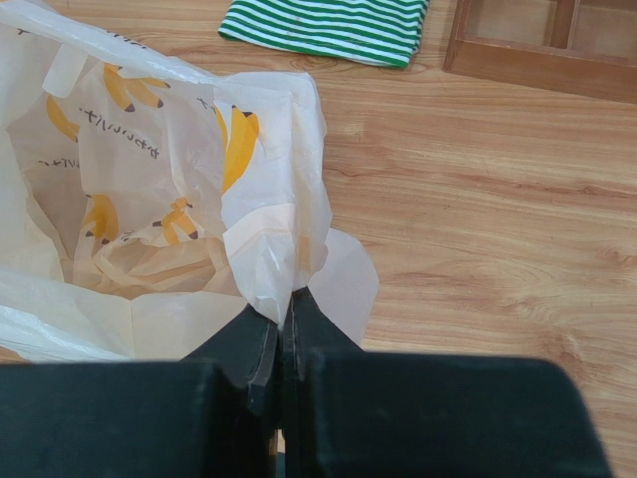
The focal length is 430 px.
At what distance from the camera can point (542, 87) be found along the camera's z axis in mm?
404

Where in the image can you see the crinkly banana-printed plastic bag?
(2, 149)

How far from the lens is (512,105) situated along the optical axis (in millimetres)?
404

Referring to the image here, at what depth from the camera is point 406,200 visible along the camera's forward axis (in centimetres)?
39.3

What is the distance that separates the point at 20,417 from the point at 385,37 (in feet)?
1.434

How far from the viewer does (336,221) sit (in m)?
0.393

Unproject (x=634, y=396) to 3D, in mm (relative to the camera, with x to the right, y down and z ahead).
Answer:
(245, 123, 353)

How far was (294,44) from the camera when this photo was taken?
41.9 centimetres

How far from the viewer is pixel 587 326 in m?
0.365

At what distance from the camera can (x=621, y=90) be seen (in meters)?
0.385

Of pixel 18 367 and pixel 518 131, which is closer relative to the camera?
pixel 18 367

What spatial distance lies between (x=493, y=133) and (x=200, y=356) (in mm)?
384

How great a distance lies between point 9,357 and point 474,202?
0.458 m

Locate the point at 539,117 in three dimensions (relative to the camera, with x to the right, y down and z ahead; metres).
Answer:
(0.197, -0.109, 0.400)

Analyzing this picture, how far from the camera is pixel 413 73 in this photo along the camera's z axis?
415mm

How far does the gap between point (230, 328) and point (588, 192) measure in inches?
15.23

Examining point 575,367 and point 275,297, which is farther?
point 575,367

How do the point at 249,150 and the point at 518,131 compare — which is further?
the point at 518,131
